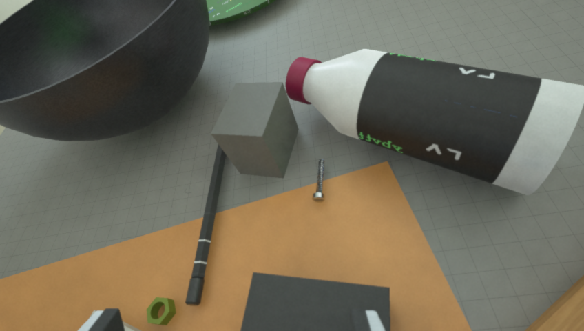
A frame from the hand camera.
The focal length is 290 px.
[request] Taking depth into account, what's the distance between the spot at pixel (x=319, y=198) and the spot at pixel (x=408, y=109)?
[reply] 0.07 m
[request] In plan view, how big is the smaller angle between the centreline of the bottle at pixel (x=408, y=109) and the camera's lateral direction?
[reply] 34 degrees
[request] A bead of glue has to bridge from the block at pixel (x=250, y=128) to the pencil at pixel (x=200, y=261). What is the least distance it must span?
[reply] 0.01 m
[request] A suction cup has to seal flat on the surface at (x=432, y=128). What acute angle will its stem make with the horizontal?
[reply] 32 degrees
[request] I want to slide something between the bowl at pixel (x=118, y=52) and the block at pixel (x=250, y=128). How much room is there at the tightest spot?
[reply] 0.05 m
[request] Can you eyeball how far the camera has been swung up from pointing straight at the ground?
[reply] 37 degrees
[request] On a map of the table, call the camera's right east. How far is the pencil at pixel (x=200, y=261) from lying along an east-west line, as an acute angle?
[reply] 89 degrees
